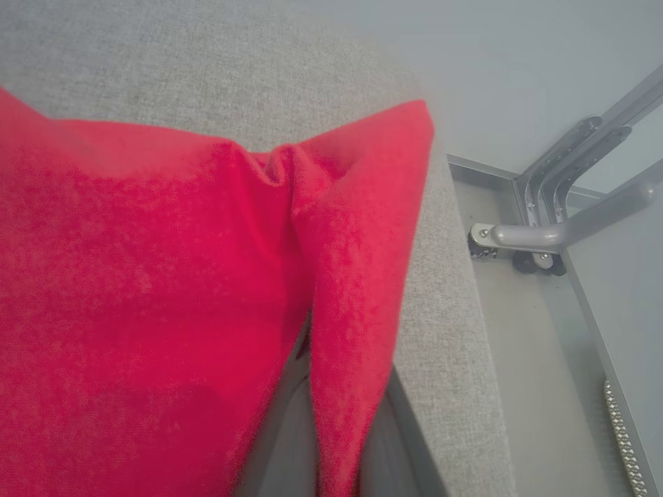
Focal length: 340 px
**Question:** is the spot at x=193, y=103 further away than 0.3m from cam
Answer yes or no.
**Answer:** No.

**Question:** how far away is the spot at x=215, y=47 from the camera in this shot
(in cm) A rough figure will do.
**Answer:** Approx. 20cm.

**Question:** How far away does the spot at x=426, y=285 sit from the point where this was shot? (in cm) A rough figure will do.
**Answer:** Approx. 17cm.

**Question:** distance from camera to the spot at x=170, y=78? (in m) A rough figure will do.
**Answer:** Approx. 0.17m.

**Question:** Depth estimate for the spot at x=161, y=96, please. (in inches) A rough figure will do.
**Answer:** Approx. 6in.

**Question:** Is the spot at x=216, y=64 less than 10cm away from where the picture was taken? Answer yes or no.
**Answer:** No.

